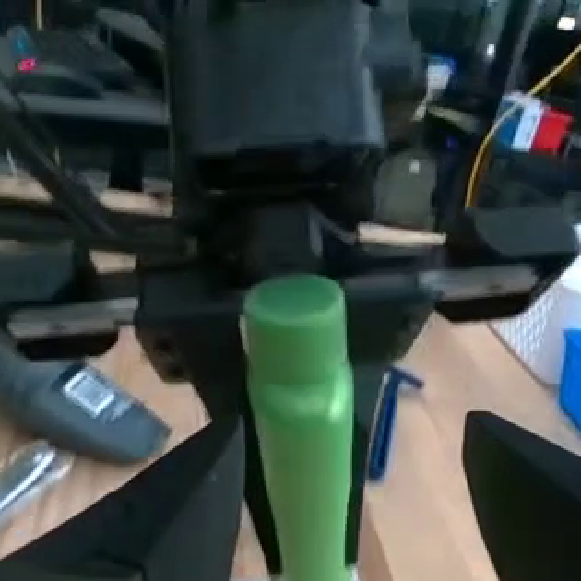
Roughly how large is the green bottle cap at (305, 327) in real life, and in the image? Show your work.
Physical span ≈ 2.1 cm
Edge pixels: (245, 331), (344, 325)
Apparent span = √((344 - 245)² + (331 - 325)²) = 99 px
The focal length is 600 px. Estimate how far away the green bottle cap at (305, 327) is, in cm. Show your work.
Depth = focal length × physical span / apparent span = 600 × 2.1 / 99 = 12.7 cm
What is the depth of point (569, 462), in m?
0.083
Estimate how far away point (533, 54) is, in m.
3.551
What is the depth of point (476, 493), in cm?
9.9
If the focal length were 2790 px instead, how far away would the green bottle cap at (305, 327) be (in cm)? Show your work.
Depth = focal length × physical span / apparent span = 2790 × 2.1 / 99 = 59.2 cm
